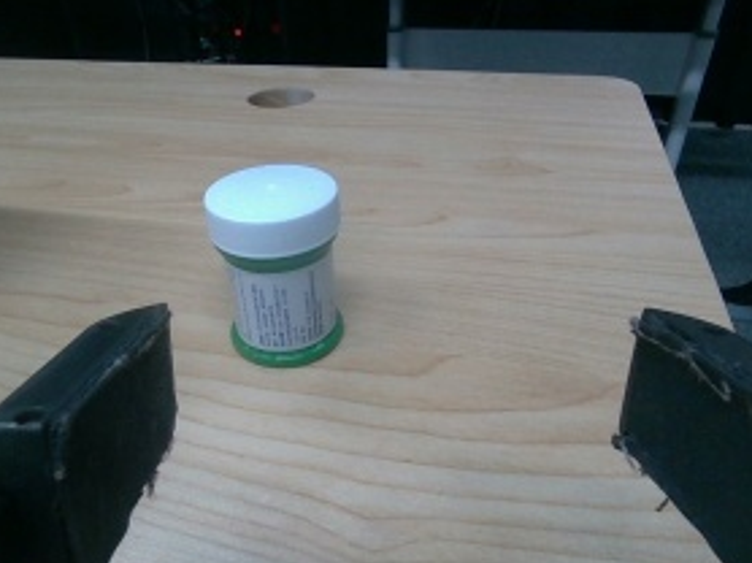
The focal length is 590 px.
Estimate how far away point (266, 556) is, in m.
0.14
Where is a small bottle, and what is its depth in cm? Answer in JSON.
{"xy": [271, 201], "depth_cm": 16.7}
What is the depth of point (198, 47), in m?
1.60
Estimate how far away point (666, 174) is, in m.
0.29
